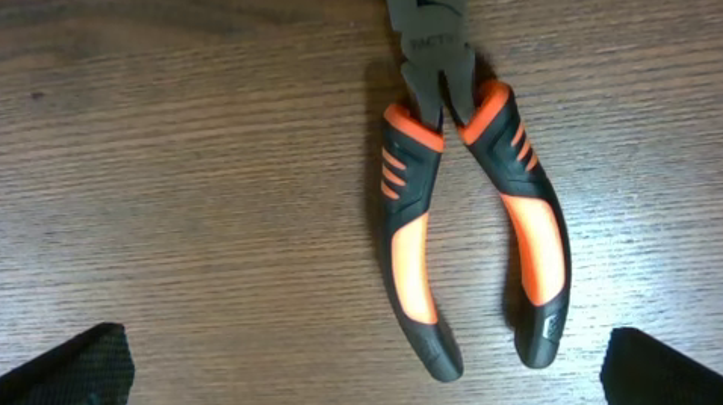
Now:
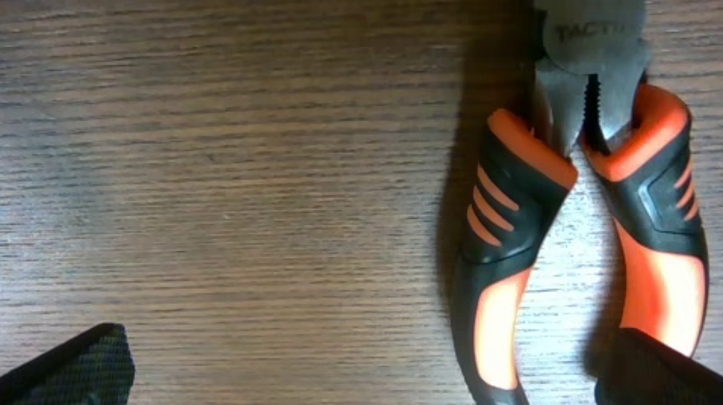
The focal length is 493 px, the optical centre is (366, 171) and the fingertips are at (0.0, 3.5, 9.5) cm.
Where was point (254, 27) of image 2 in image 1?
[223, 59]
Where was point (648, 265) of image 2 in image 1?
[512, 209]
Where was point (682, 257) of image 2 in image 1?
[534, 200]
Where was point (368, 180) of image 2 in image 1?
[310, 165]
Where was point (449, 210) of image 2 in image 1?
[372, 185]
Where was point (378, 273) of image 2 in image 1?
[327, 241]
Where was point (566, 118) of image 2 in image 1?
[430, 103]
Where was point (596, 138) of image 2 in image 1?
[455, 116]
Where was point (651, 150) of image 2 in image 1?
[488, 118]
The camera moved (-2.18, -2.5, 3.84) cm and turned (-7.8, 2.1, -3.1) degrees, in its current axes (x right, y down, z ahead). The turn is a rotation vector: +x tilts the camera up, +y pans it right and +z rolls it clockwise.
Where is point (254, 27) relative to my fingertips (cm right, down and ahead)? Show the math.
Match in image 1: (223, 59)
Lens distortion: small
Without the rotation = (223, 59) rotated by (7.8, -2.1, 3.1) degrees = (205, -25)
Shift in y = -25 - 27 = -52 px
Pixels from centre = -25 - 171 = -196 px
Depth = (focal length · move down - pixels from centre · move ahead) / shift = (493 · (-2.5) - (-196) · 3.84) / (-52) = (-1232.5 - (-752.64)) / (-52) = -479.86 / (-52) = 9.2 cm
Right of the camera = (x - centre x) · depth / focal length = (254 - 366) · 9.2 / 493 = -2.1 cm
Down from the camera = (y - centre y) · depth / focal length = (27 - 171) · 9.2 / 493 = -2.7 cm
Offset = (right, down, depth) - fingertips = (-2.1, -2.7, 9.2) - (0.0, 3.5, 9.5) = (-2.1, -6.2, -0.3) cm
Between the fingers? no
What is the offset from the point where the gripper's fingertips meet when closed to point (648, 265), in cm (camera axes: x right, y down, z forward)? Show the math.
Match in image 1: (512, 209)
Lens distortion: small
Without the rotation = (512, 209) rotated by (7.8, -2.1, 3.1) degrees = (492, 149)
Shift in x = 492 - 648 = -156 px
Pixels from centre = 492 - 366 = 126 px
Depth = (focal length · move right - pixels from centre · move ahead) / shift = (493 · (-2.18) - 126 · 3.84) / (-156) = (-1074.74 - 483.84) / (-156) = -1558.58 / (-156) = 10.0 cm
Right of the camera = (x - centre x) · depth / focal length = (648 - 366) · 10.0 / 493 = 5.7 cm
Down from the camera = (y - centre y) · depth / focal length = (265 - 171) · 10.0 / 493 = 1.9 cm
Offset = (right, down, depth) - fingertips = (5.7, 1.9, 10.0) - (0.0, 3.5, 9.5) = (5.7, -1.6, 0.5) cm
Between the fingers? no
